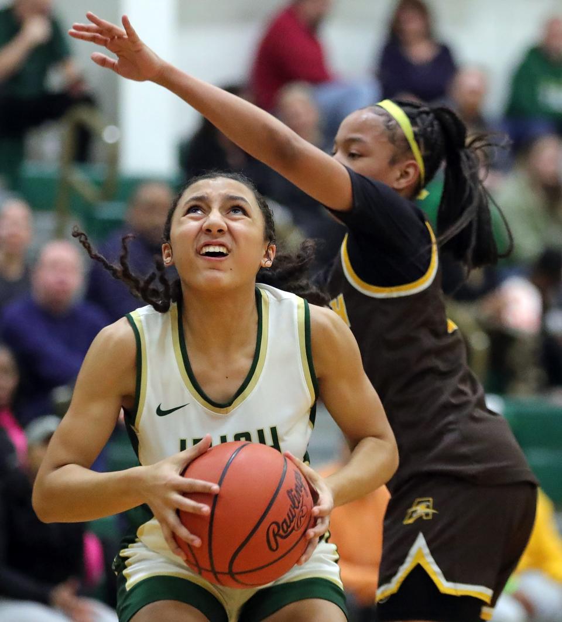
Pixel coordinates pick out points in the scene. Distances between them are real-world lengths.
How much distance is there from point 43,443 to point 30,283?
119 inches

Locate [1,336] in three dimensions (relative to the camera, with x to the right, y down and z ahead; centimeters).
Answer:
(-157, 14, 1294)

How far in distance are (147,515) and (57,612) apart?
14.6ft

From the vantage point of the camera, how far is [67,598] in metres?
10.6

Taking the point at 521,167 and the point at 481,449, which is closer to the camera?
the point at 481,449

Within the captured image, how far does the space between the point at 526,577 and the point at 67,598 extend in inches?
123

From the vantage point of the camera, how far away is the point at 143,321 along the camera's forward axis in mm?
6086

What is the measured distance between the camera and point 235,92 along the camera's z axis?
16.4 m

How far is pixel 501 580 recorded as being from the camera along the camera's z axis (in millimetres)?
6863

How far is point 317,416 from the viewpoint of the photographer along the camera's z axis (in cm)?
1459

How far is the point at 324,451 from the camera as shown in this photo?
14.6 metres

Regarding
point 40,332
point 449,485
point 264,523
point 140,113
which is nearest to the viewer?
point 264,523

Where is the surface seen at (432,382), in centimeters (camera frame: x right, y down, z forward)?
(45, 21, 680)

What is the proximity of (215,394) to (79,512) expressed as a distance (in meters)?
0.51

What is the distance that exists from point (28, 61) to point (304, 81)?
9.08 ft

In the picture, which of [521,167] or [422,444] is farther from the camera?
[521,167]

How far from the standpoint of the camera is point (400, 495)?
22.2 feet

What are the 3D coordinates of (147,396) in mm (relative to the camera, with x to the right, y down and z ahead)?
(-341, 218, 5910)

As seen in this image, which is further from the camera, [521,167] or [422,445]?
[521,167]

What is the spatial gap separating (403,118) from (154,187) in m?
7.01

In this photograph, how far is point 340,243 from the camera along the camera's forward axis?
7875 mm

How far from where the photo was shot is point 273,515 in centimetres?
529

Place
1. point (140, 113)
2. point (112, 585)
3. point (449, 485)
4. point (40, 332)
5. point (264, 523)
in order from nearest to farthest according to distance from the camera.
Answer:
point (264, 523), point (449, 485), point (112, 585), point (40, 332), point (140, 113)
